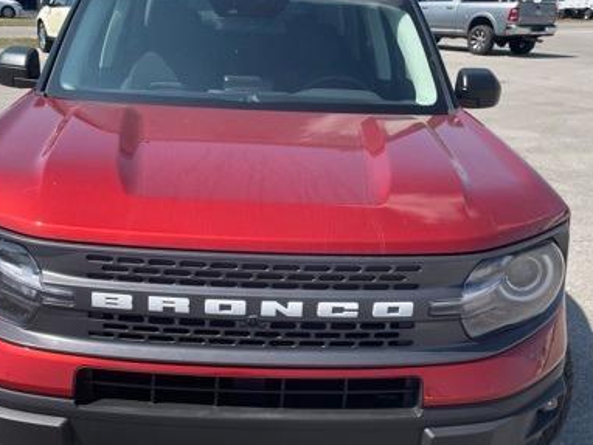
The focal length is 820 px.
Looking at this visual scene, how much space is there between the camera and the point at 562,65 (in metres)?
21.8

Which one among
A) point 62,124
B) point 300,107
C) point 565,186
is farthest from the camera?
point 565,186

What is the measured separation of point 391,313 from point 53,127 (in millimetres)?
1384

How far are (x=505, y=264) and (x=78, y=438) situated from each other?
127 cm

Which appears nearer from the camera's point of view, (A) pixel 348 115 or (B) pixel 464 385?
(B) pixel 464 385

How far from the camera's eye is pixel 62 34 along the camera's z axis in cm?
369

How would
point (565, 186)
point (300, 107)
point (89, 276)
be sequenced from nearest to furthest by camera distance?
point (89, 276) < point (300, 107) < point (565, 186)

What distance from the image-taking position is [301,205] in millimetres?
2257

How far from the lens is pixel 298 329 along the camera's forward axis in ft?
7.13

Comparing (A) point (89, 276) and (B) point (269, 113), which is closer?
(A) point (89, 276)

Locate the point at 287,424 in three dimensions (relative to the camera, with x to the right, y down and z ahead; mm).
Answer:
(-23, 532, 2151)

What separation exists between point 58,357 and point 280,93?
5.80 ft

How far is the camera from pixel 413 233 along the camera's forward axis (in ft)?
7.27

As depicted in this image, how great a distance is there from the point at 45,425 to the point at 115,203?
62cm

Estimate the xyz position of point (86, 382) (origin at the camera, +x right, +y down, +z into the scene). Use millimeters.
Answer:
(-563, 427, 2160)

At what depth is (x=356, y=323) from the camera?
2179mm

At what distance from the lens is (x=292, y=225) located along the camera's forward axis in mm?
2177

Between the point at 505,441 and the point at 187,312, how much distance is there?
0.97 metres

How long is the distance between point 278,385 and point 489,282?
0.65 meters

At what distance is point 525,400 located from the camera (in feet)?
7.69

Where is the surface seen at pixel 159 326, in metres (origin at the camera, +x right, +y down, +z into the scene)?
(-0.36, 0.27, 2.15)

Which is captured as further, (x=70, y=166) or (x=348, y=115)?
(x=348, y=115)

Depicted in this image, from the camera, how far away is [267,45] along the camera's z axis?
12.4ft
